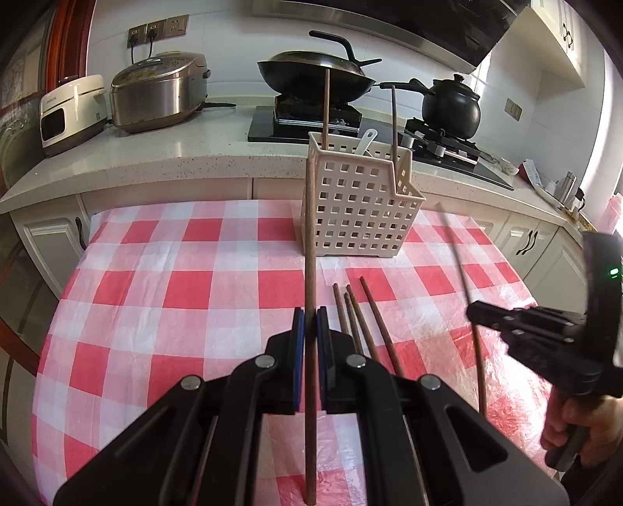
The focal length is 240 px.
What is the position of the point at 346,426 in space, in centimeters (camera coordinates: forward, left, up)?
(17.1, -3.2, -14.9)

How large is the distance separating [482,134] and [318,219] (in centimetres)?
130.5

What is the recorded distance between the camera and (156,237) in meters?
0.311

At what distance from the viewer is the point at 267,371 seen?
72 mm

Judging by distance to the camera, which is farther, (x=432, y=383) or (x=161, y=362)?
(x=161, y=362)

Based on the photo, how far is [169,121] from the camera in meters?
0.453

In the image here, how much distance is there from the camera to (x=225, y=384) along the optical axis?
0.226ft

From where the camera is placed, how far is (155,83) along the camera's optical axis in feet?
1.154

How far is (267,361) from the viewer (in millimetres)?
76

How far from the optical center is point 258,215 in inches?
15.02

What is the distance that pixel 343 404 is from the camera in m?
0.064

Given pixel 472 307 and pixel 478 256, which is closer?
pixel 472 307

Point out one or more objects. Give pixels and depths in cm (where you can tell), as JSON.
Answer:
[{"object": "black pot", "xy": [452, 105], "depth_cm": 53.8}, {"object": "white perforated basket", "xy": [362, 218], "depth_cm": 29.0}, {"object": "white appliance", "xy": [70, 113]}, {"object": "brown chopstick", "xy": [310, 234], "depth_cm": 16.6}, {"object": "rice cooker", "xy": [156, 93], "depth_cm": 37.5}, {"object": "wok", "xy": [312, 74], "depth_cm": 40.5}]

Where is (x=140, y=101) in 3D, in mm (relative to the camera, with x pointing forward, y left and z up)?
(367, 397, 364)

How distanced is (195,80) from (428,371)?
76.5 centimetres

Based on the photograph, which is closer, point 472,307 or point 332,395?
point 332,395

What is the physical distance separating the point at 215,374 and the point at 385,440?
19.3 centimetres

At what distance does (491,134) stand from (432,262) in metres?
1.229
